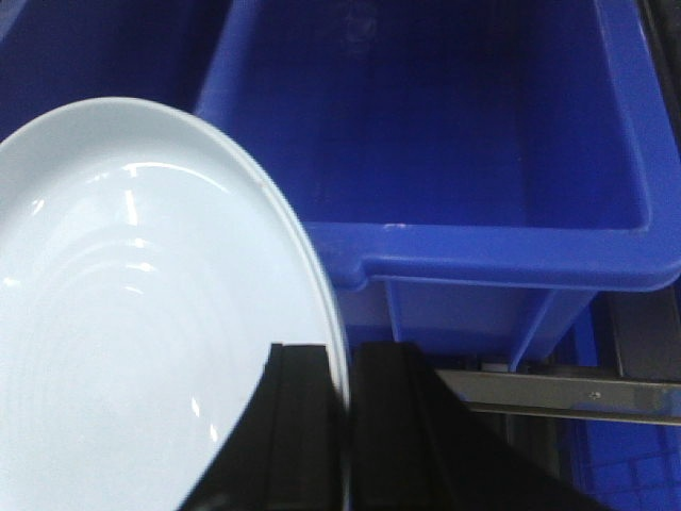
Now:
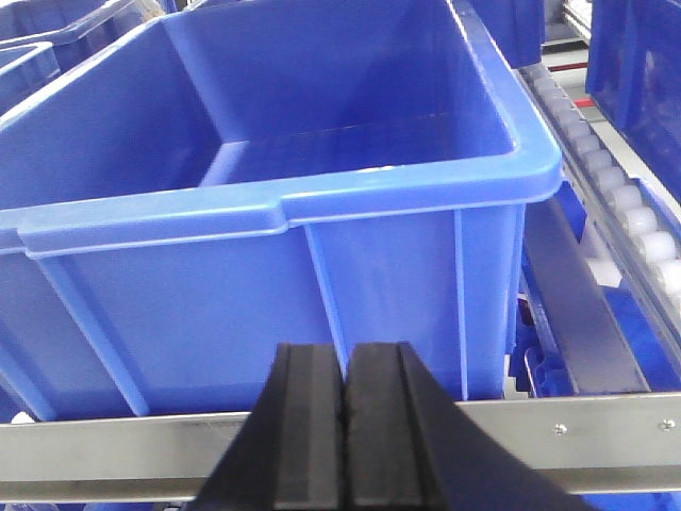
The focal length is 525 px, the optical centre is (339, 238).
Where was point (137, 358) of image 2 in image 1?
hidden
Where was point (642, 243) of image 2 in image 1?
out of view
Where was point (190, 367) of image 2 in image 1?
hidden
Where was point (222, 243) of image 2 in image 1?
hidden
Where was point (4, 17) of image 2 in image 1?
out of view
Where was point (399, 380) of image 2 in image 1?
on the gripper
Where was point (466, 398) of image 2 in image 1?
[512, 367]
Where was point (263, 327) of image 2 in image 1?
hidden
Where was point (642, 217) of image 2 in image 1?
out of view
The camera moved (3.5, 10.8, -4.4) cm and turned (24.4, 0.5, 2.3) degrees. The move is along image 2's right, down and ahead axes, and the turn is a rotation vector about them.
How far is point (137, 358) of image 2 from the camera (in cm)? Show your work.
In image 1: hidden, so can't triangulate
Depth: about 30.5 cm
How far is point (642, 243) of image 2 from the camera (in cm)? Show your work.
In image 1: out of view, so can't triangulate
Depth: about 44.1 cm
